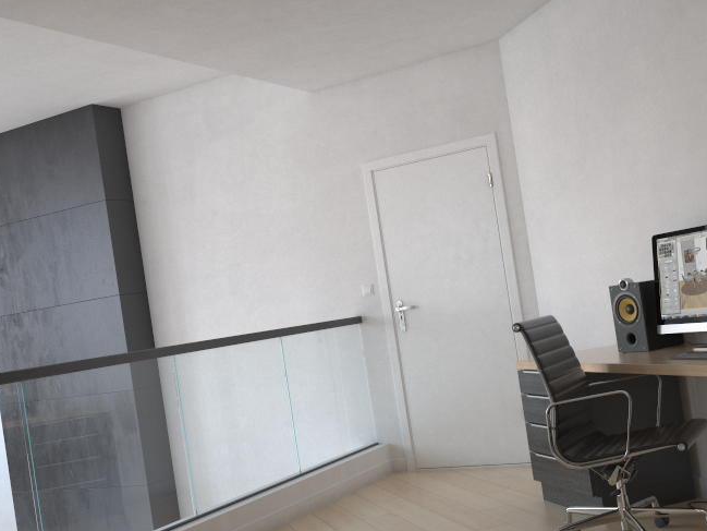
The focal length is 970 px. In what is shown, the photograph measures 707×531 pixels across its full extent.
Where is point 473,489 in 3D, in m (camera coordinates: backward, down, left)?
(-5.65, 1.32, -0.71)

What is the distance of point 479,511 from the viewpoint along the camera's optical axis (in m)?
5.03

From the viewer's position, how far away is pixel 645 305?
454 cm

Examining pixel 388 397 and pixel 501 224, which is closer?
pixel 501 224

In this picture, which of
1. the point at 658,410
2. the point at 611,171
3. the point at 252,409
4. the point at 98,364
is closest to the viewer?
the point at 658,410

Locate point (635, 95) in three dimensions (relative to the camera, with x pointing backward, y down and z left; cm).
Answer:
(-482, -84, -139)

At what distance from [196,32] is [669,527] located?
335cm

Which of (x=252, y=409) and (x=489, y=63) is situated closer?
(x=252, y=409)

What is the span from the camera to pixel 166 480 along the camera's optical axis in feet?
15.6

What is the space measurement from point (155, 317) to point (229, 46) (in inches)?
112

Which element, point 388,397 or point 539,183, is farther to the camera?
point 388,397

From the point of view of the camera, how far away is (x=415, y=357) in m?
6.52

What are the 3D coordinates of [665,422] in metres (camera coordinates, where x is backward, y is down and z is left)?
(-4.62, 0.75, -1.49)

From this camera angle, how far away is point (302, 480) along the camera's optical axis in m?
5.64

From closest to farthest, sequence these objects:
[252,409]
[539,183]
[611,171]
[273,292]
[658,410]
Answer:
[658,410] < [611,171] < [252,409] < [539,183] < [273,292]

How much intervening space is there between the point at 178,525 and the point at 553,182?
2878mm

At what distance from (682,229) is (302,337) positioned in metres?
2.46

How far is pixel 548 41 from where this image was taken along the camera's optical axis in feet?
18.3

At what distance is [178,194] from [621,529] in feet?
14.5

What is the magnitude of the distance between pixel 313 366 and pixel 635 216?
224 centimetres

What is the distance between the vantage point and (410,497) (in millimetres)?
5659

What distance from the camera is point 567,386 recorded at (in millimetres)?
4024

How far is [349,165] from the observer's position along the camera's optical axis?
672 cm
